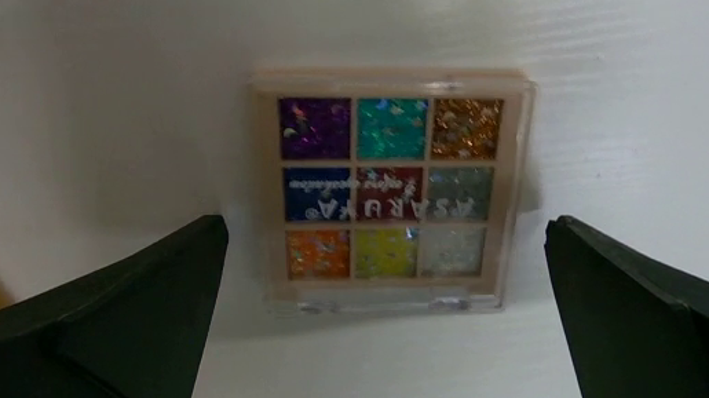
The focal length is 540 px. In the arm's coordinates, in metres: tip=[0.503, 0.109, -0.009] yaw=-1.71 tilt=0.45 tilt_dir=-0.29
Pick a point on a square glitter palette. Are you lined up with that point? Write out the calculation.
Square glitter palette: pixel (391, 168)
Where the gripper would land: (383, 217)
Error right in the image ≈ 0.003 m
Error up in the image ≈ 0.015 m
Image right, in the arm's axes = (cos(yaw), sin(yaw)) = (cos(-1.71), sin(-1.71)) = (-0.139, -0.990)
Image up, in the arm's axes = (-sin(yaw), cos(yaw)) = (0.990, -0.139)
Move = error right × image right + error up × image up = 0.003 × (-0.139, -0.990) + 0.015 × (0.990, -0.139) = (0.014, -0.005) m
Target = tip + move = (0.503, 0.109) + (0.014, -0.005) = (0.517, 0.104) m
Distance to move = √(0.014² + (-0.005)²) = 0.015 m
Lined up (within 0.02 m)? 0.015 < 0.02, so yes
